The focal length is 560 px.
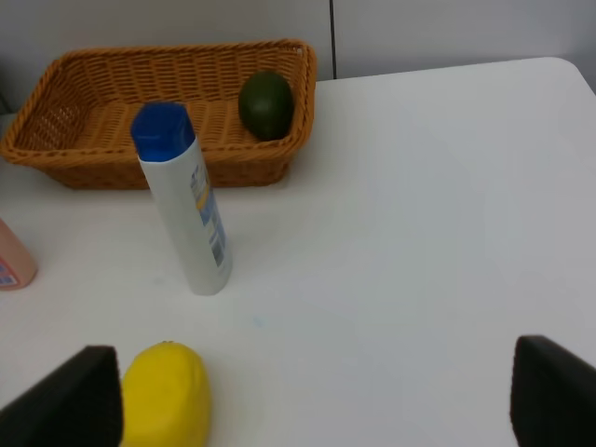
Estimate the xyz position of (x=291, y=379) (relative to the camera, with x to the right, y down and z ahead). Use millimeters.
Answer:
(-3, 112, 412)

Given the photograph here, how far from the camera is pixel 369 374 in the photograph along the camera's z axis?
0.408 metres

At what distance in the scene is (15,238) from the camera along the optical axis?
47.8cm

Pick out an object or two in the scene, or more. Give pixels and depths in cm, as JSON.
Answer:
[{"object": "lemon", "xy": [165, 402], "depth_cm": 35.3}]

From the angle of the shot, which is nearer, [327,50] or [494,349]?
[494,349]

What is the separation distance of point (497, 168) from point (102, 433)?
1.629 ft

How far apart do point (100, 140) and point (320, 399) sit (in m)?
0.399

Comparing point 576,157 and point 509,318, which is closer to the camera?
point 509,318

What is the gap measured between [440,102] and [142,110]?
0.361 meters

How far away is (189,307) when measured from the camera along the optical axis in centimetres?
46.6

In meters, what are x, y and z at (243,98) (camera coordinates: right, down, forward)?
(-0.054, -0.131, 0.573)

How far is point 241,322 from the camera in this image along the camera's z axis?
451 millimetres

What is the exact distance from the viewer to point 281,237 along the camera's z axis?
20.00 inches

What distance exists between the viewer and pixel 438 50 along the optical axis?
2.191 ft

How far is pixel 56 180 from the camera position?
566 mm

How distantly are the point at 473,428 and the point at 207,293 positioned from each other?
228 mm

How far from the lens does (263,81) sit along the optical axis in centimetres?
57.0

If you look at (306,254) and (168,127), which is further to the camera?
(306,254)
